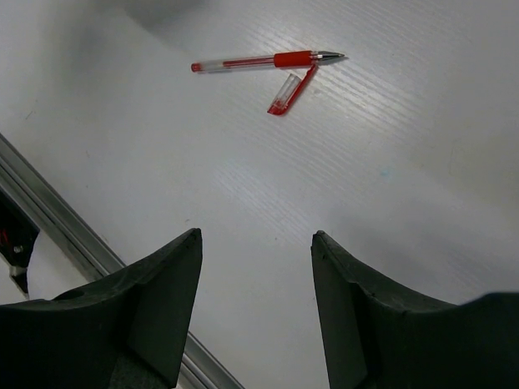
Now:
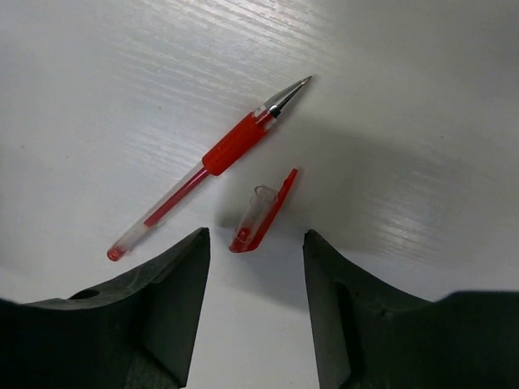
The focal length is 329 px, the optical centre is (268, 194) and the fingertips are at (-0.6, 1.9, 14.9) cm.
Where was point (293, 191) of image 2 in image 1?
[310, 80]
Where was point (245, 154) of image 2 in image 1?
[296, 67]
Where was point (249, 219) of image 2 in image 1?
[283, 97]
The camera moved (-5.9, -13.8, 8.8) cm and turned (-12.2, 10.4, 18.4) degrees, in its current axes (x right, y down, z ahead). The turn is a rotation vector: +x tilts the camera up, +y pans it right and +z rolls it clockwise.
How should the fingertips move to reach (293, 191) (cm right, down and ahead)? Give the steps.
Match in image 1: (310, 80)
Lens distortion: small
Without the rotation = (310, 80) rotated by (12.2, -10.4, -18.4) degrees = (198, -4)
Disparity in y = -4 - 191 = -195 px
Pixels from centre = -4 - 194 = -198 px
Depth = (focal length * move down - pixels from centre * move ahead) / disparity = (329 * (-13.8) - (-198) * 8.8) / (-195) = (-4540.2 - (-1742.4)) / (-195) = -2797.8 / (-195) = 14.3 cm
Right of the camera = (x - centre x) * depth / focal length = (293 - 268) * 14.3 / 329 = 1.1 cm
Down from the camera = (y - centre y) * depth / focal length = (191 - 194) * 14.3 / 329 = -0.1 cm
Offset = (right, down, depth) - fingertips = (1.1, -0.1, 14.3) - (-0.6, 1.9, 14.9) = (1.7, -2.0, -0.6) cm
Is that point where the fingertips would close? maybe
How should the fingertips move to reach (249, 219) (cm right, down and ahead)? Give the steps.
Match in image 1: (283, 97)
Lens distortion: small
Without the rotation = (283, 97) rotated by (12.2, -10.4, -18.4) degrees = (175, 23)
Disparity in y = 23 - 219 = -196 px
Pixels from centre = 23 - 194 = -171 px
Depth = (focal length * move down - pixels from centre * move ahead) / disparity = (329 * (-13.8) - (-171) * 8.8) / (-196) = (-4540.2 - (-1504.8)) / (-196) = -3035.4 / (-196) = 15.5 cm
Right of the camera = (x - centre x) * depth / focal length = (249 - 268) * 15.5 / 329 = -0.9 cm
Down from the camera = (y - centre y) * depth / focal length = (219 - 194) * 15.5 / 329 = 1.2 cm
Offset = (right, down, depth) - fingertips = (-0.9, 1.2, 15.5) - (-0.6, 1.9, 14.9) = (-0.3, -0.7, 0.6) cm
Is that point where the fingertips would close? maybe
